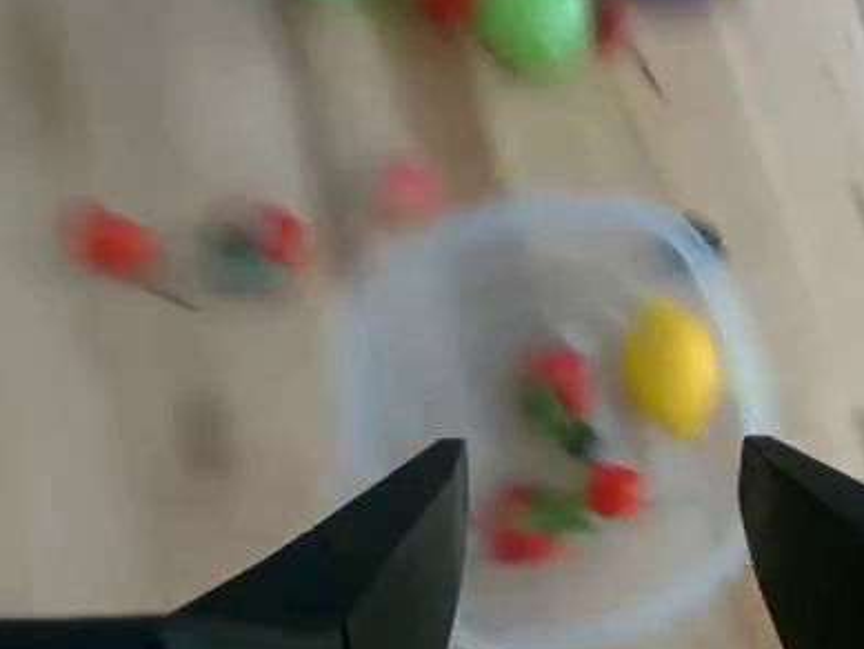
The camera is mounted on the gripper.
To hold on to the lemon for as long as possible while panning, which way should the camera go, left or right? right
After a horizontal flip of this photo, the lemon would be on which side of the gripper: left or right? left
